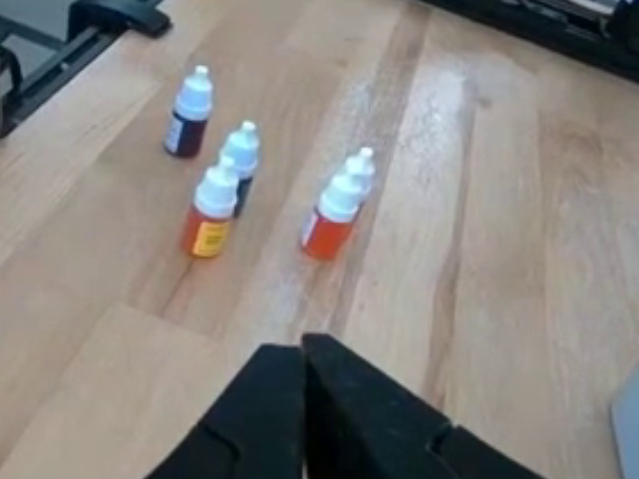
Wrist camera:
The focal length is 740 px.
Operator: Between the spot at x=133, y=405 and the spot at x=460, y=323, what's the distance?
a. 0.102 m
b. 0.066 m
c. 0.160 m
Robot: c. 0.160 m
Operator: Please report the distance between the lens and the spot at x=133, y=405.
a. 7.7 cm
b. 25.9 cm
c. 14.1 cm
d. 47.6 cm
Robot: b. 25.9 cm
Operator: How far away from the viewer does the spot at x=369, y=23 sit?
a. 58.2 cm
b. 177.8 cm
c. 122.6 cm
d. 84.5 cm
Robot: a. 58.2 cm
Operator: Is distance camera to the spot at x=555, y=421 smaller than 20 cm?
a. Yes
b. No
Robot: b. No
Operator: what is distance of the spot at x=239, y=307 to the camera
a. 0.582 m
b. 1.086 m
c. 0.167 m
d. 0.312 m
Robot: d. 0.312 m
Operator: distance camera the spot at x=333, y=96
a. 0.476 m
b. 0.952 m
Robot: a. 0.476 m
